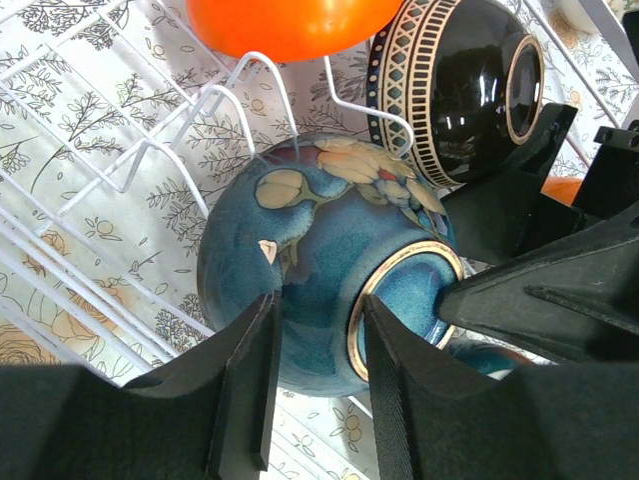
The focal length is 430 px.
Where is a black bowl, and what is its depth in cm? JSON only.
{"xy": [456, 57], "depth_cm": 19.9}
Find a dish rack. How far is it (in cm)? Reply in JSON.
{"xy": [16, 225], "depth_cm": 21.2}
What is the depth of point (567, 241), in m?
0.164
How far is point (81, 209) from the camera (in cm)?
22.5
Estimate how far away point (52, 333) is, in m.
0.213
